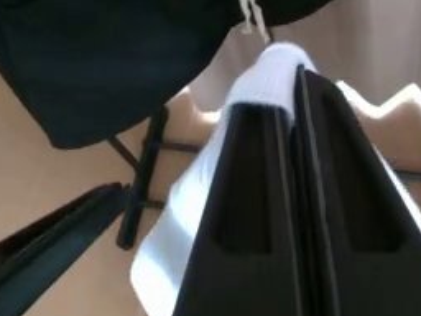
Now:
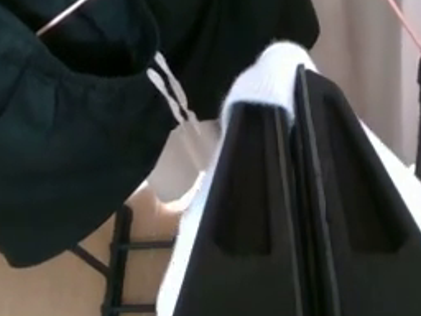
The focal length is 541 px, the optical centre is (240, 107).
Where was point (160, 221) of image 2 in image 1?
[193, 128]
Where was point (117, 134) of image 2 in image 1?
[178, 18]
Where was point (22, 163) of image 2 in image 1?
[76, 32]
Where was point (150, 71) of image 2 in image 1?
out of view
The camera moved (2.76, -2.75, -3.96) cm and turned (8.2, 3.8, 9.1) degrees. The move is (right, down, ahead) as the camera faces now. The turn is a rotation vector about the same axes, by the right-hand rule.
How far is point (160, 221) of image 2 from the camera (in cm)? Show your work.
In image 1: (193, 128)
Lens distortion: small
Without the rotation = (193, 128) rotated by (-8.2, -3.8, -9.1) degrees = (166, 217)
Shift in x = 166 - 160 = 6 px, too small to triangulate
Estimated depth ≈ 150.8 cm
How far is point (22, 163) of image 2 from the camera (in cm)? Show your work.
In image 1: (76, 32)
Lens distortion: small
Without the rotation = (76, 32) rotated by (-8.2, -3.8, -9.1) degrees = (33, 139)
Shift in y = 139 - 163 = -24 px
Pixels from centre = 139 - 107 = 32 px
Depth = (focal length × move down - pixels from centre × move ahead) / shift = (541 × (-2.75) - 32 × (-3.96)) / (-24) = (-1487.75 - (-126.72)) / (-24) = -1361.03 / (-24) = 56.7 cm
